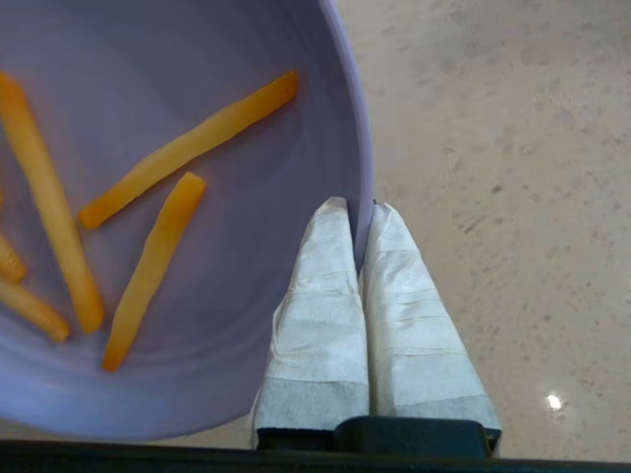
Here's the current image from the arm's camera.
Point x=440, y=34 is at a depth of 144 millimetres.
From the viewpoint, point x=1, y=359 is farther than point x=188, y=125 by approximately 29 millimetres.
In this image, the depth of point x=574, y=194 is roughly 169 millimetres.
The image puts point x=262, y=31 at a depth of 142 millimetres.
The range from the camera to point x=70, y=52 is 150 millimetres.
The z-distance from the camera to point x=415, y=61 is 147 millimetres.
